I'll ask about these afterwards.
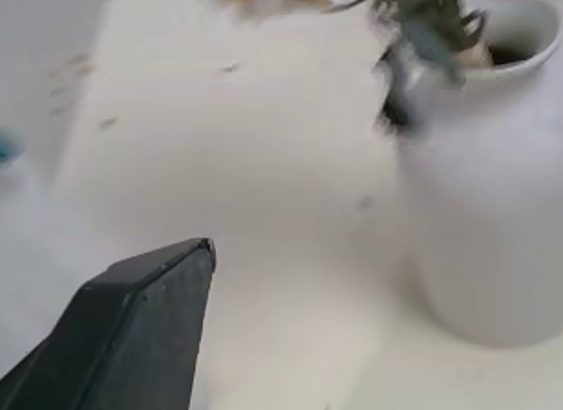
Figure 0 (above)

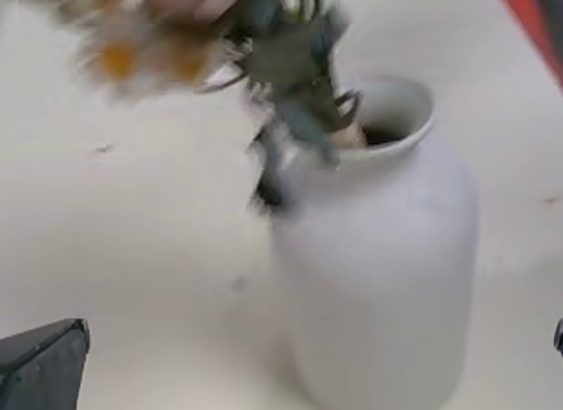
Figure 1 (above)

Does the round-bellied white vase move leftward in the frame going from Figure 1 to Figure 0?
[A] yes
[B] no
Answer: B
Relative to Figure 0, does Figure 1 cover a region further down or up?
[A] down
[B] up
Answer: B
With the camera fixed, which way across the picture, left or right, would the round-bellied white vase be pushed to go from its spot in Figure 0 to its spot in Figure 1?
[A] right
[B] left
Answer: B
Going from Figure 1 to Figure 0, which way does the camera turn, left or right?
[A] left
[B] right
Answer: A
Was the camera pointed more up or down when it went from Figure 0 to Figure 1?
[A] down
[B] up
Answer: B
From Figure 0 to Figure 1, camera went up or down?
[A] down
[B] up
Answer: B
